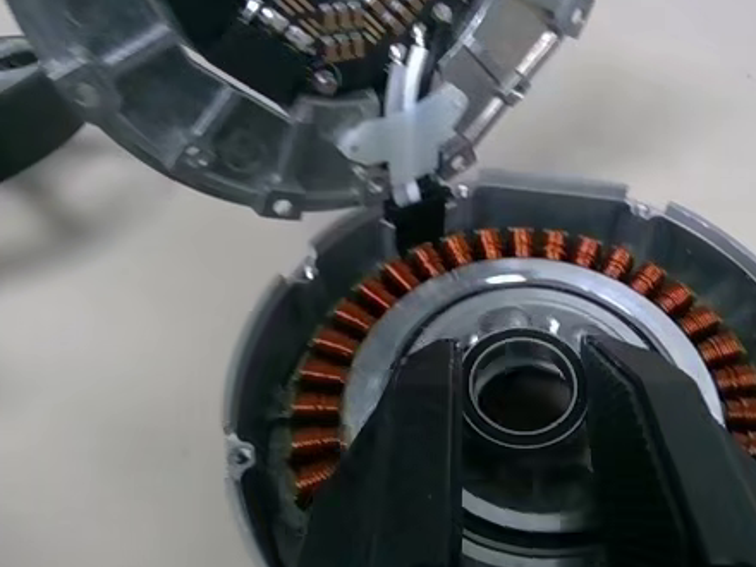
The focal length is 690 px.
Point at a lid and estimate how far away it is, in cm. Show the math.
Location: (310, 42)
Edge pixels: (35, 46), (555, 46)
Apparent span = 555 − 35 = 520 px
Actual span ≈ 8.0 cm
Depth = focal length × actual span / apparent span = 690 × 8.0 / 520 = 10.6 cm
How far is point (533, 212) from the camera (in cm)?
12.6
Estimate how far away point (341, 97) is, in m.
0.108
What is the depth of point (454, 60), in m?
0.112
